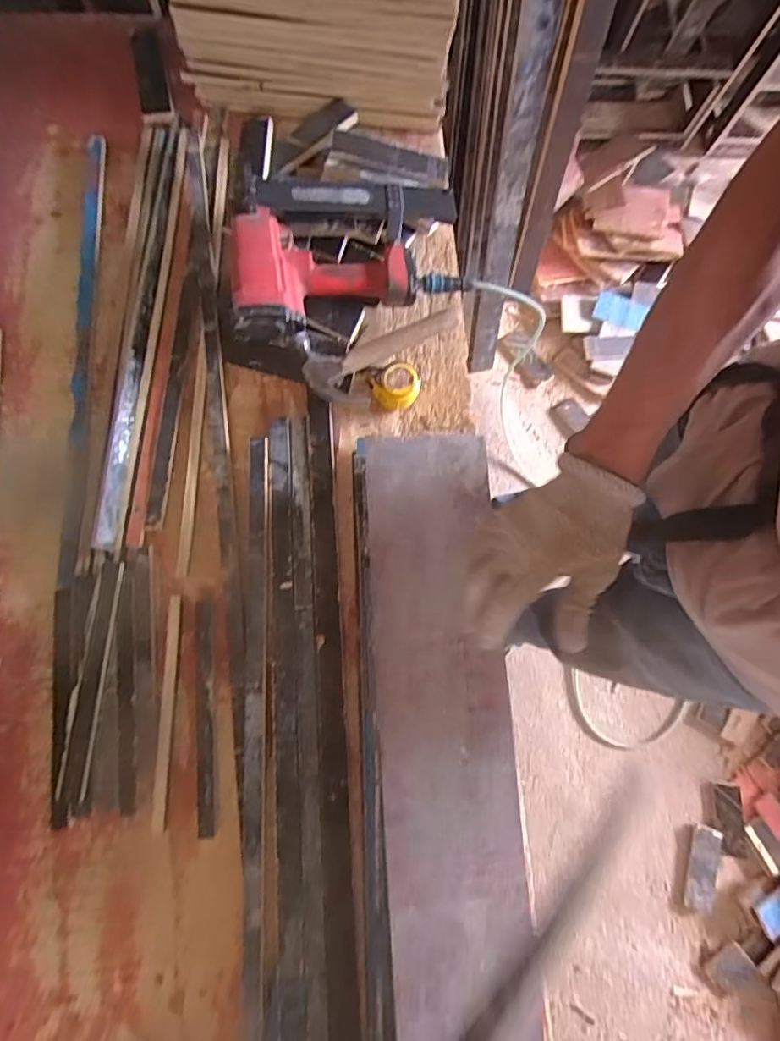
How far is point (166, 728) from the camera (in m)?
0.629
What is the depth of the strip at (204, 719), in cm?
63.0
